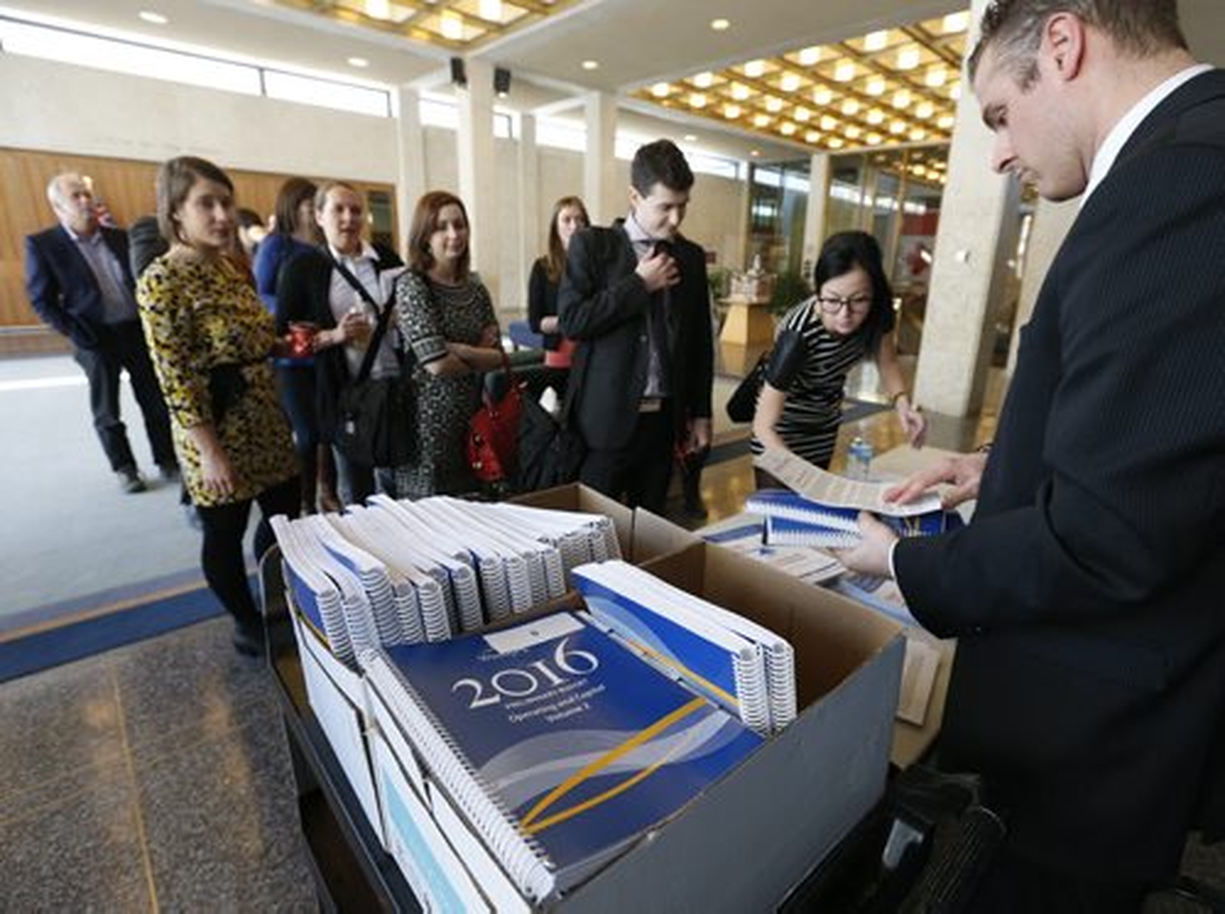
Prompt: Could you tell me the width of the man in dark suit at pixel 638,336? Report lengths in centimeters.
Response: Roughly 44.4 cm.

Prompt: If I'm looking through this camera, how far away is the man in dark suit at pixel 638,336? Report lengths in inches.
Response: Estimated at 92.0 in.

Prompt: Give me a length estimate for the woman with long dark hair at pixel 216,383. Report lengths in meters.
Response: Maybe 1.378 m.

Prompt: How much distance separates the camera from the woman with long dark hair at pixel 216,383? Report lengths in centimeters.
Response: Roughly 218.2 cm from the viewpoint.

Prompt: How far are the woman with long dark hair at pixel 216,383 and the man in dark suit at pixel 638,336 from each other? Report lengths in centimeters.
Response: 119.8 cm or so.

